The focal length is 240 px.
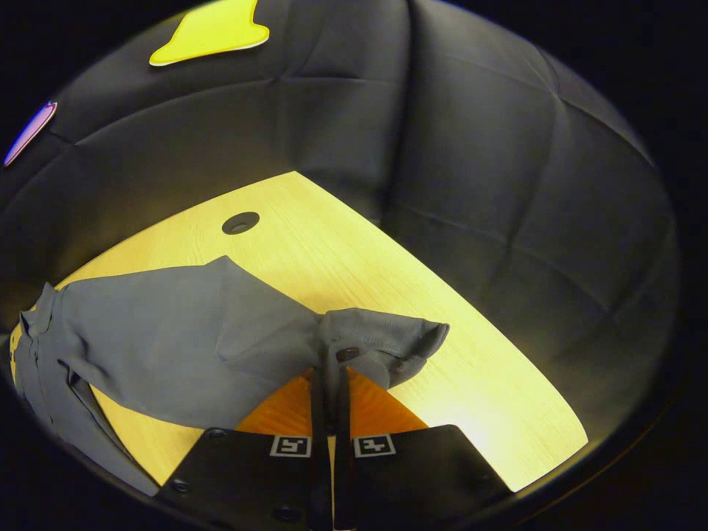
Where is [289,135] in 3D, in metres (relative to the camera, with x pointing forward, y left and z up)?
(0.337, 0.101, 0.253)

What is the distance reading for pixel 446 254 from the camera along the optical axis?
408 millimetres

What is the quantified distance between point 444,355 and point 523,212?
0.993ft

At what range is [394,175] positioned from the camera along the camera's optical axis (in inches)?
16.19

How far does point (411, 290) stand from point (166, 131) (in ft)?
1.280

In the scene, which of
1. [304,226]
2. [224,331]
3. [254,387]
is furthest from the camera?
[304,226]

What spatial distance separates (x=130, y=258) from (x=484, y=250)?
57.3 centimetres

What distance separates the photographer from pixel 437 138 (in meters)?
0.314

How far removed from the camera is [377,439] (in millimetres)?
60

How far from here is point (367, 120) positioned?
344mm

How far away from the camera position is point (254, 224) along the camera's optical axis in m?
0.281

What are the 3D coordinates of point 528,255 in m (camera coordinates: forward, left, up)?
(0.327, -0.302, 0.021)

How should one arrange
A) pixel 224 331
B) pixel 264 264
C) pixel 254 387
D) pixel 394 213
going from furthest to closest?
pixel 394 213, pixel 264 264, pixel 224 331, pixel 254 387

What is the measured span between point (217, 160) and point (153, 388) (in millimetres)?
365

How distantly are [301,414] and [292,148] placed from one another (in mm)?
422

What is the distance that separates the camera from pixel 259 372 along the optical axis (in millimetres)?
142

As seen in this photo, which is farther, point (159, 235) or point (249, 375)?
point (159, 235)

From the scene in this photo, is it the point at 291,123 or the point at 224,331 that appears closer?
the point at 224,331

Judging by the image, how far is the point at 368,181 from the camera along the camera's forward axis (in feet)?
1.410

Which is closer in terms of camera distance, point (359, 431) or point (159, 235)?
point (359, 431)

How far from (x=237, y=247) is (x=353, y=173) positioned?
10.76 inches

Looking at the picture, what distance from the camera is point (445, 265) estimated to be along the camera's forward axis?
420 millimetres

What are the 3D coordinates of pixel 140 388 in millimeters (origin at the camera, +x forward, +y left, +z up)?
(111, 177, -120)
